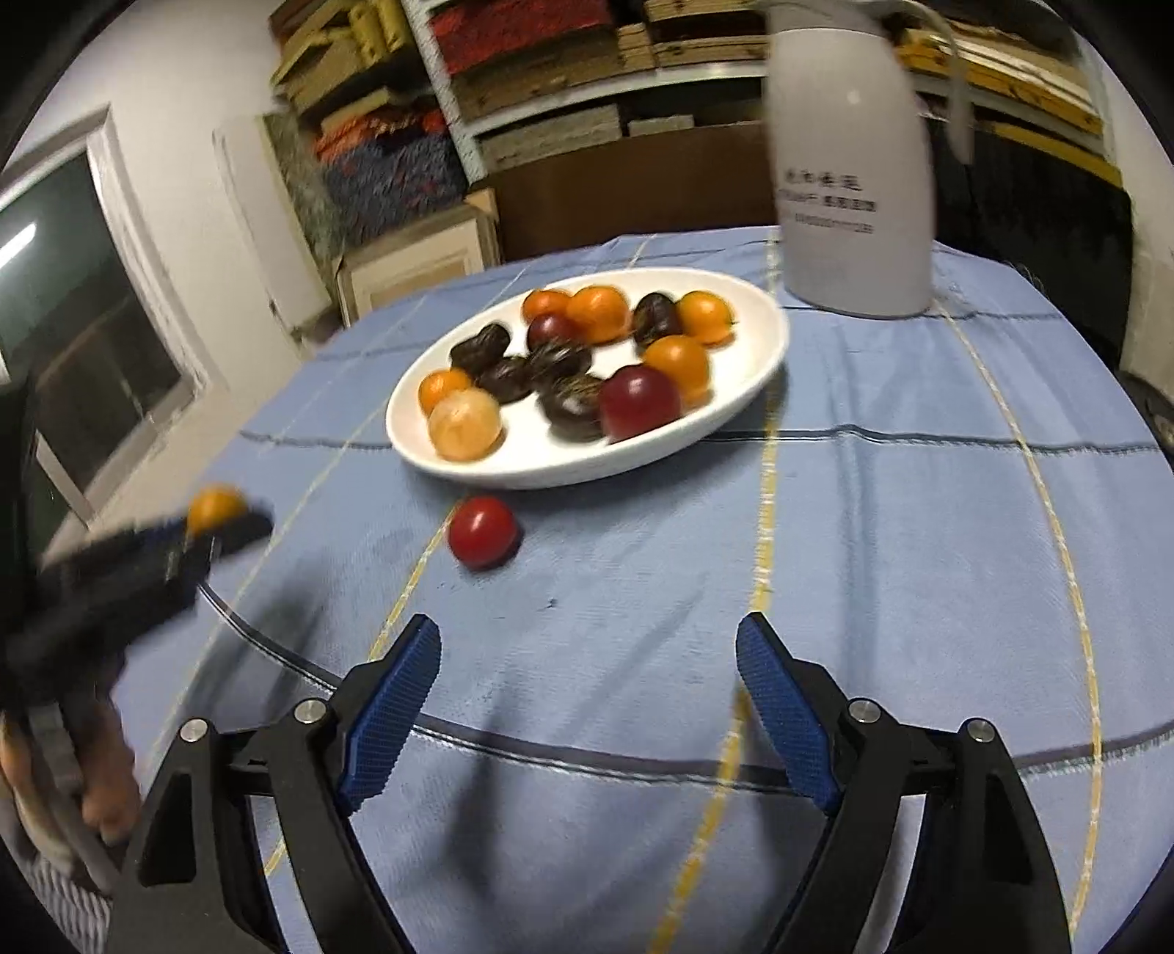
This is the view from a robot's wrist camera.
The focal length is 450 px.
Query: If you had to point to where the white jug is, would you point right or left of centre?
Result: Right.
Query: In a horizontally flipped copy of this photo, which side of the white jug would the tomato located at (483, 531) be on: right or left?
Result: Right.
